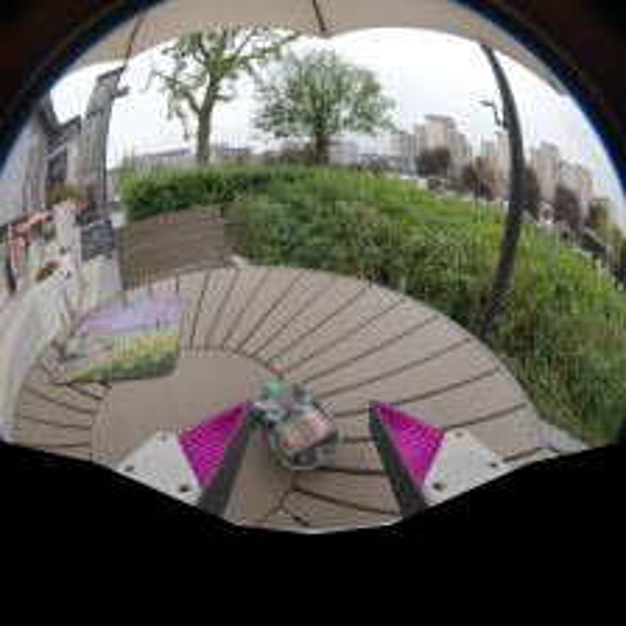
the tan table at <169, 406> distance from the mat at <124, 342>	167 mm.
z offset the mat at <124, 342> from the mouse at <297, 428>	116 mm.
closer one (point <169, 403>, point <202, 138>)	Point <169, 403>.
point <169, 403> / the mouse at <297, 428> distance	155 mm.
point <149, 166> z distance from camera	3741 mm.
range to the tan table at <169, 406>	220 mm.
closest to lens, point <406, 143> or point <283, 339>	Point <283, 339>.
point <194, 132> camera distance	3857 mm.
